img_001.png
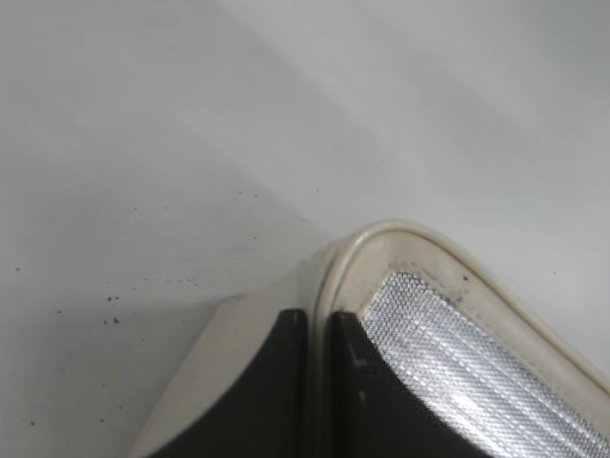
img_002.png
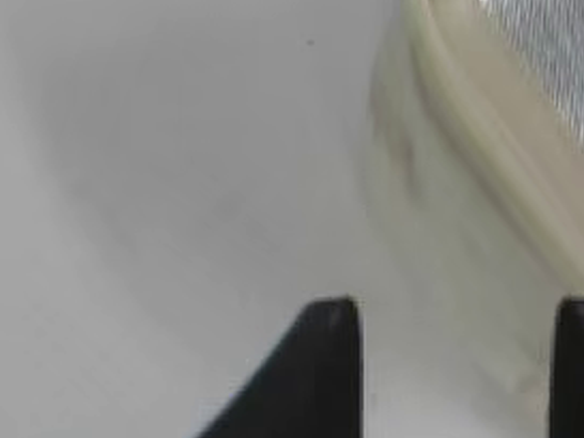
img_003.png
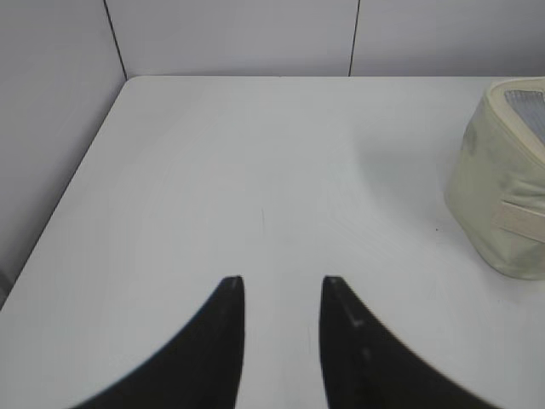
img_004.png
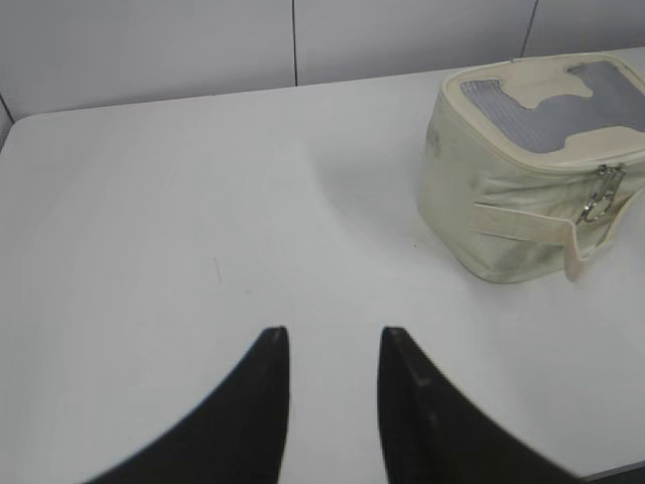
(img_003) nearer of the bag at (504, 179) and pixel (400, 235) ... bag at (504, 179)
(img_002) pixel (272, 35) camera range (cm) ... 37.8
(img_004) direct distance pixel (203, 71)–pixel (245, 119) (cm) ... 10.7
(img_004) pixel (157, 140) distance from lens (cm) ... 61.1
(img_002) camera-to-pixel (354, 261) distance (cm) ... 36.0
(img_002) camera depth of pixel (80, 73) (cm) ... 37.5
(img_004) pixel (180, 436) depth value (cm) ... 7.3
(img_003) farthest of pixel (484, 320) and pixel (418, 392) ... pixel (484, 320)
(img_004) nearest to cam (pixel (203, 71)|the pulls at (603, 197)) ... pulls at (603, 197)
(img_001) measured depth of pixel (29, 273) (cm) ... 20.0
